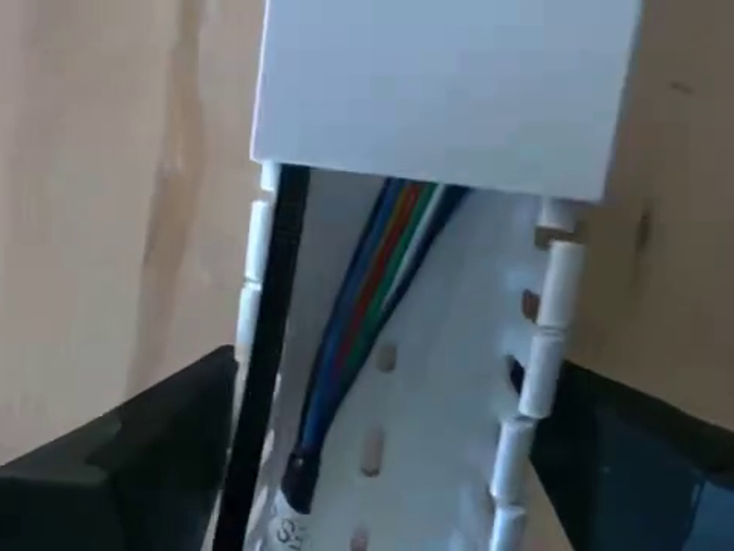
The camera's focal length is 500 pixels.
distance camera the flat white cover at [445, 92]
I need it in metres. 0.073 m
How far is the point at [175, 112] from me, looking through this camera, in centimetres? 12.3 cm
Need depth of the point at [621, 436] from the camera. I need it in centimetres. 7.2 cm
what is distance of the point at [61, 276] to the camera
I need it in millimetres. 130 mm
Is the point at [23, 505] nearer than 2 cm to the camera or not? No
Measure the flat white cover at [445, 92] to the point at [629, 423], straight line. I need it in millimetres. 53 mm
